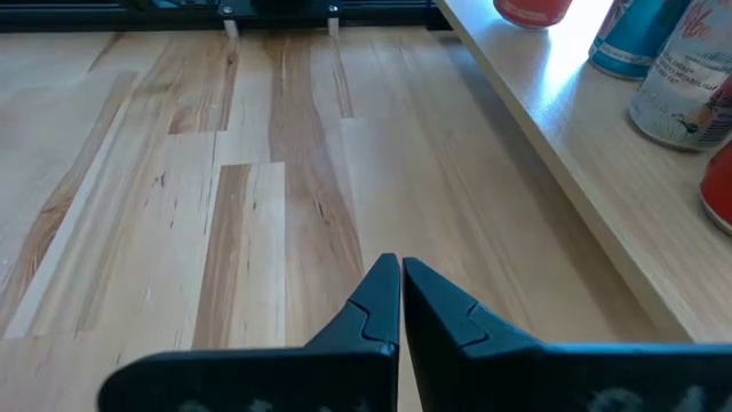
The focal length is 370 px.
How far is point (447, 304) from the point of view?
0.072m

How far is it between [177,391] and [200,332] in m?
0.167

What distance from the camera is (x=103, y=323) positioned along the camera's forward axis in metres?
0.181

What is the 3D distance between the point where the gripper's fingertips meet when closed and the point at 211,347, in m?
0.121

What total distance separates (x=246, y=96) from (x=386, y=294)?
0.288 metres

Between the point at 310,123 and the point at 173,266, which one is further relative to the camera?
the point at 310,123

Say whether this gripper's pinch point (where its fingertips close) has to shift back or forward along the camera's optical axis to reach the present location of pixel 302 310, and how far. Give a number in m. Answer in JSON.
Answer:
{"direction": "forward", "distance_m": 0.082}

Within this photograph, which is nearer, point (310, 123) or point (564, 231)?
point (564, 231)

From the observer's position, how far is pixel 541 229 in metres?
0.235

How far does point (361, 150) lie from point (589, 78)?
0.585 ft

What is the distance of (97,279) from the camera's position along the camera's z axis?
7.73 inches

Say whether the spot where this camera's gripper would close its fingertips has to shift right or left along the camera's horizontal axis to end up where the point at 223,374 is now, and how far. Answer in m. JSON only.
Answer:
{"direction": "left", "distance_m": 0.024}

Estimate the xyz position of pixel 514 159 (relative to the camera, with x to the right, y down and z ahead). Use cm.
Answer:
(10.7, -3.6, 27.9)

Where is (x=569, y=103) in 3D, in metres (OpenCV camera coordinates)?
(0.135, -0.071, 0.252)

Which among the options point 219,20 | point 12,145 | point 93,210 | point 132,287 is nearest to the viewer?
point 132,287

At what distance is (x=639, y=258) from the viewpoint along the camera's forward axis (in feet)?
0.554

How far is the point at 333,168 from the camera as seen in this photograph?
26.3cm

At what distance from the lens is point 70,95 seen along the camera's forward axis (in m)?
0.305

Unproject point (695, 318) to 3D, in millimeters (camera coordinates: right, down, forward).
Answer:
(132, 45, 149)

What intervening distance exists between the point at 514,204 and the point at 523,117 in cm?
5.8

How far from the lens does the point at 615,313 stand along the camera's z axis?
0.652ft

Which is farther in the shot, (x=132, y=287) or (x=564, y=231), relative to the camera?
(x=564, y=231)

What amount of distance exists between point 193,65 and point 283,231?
224 millimetres

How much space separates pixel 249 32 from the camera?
0.396 meters

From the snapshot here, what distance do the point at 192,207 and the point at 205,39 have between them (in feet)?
0.780

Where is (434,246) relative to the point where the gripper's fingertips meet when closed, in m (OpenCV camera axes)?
(0.027, 0.005, 0.113)

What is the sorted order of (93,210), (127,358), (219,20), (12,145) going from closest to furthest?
(127,358)
(93,210)
(12,145)
(219,20)
